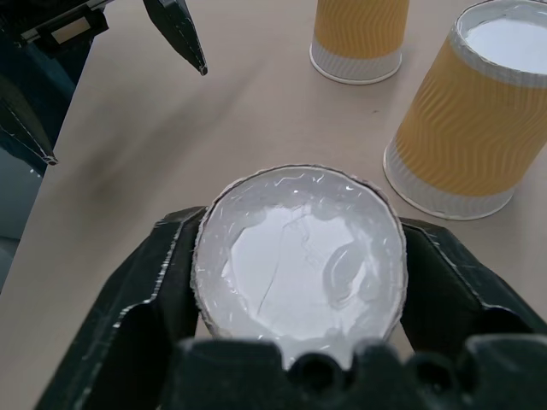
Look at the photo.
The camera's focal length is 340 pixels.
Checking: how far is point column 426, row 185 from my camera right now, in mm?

roughly 183mm

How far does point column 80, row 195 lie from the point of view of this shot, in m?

roughly 0.210m

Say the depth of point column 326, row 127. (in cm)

roughly 23.2cm

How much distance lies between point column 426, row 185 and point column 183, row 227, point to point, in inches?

roughly 5.8in

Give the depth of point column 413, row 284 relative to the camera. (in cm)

roughly 8.1cm

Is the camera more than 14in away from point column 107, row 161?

no

